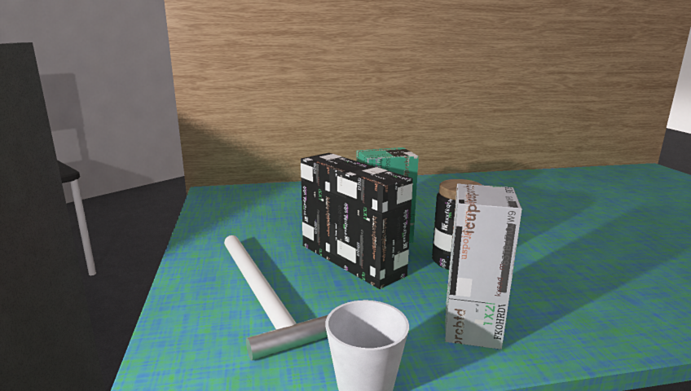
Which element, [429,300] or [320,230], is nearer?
[429,300]

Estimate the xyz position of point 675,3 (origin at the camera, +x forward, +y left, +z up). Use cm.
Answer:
(124.1, -88.7, 51.5)

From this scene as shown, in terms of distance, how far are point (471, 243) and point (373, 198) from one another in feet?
0.582

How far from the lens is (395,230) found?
69.1 centimetres

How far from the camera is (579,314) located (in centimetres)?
64.4

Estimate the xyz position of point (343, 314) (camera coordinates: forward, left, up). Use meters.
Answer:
(0.518, 0.002, -0.133)

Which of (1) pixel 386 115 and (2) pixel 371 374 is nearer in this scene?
(2) pixel 371 374

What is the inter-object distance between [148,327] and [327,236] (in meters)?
0.302

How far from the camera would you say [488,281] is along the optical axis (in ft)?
1.791

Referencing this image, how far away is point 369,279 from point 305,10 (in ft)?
2.216

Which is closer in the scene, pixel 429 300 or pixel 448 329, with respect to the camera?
pixel 448 329

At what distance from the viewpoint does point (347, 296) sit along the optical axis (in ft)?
2.243

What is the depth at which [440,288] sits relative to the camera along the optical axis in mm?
707

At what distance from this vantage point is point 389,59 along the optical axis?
114.6 centimetres

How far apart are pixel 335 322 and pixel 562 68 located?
3.474 ft

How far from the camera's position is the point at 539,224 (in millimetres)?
947

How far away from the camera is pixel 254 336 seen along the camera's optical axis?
551mm
